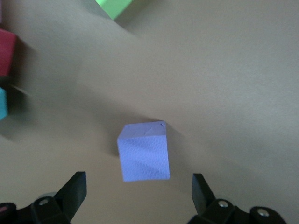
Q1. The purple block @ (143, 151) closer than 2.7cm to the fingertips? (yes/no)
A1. no

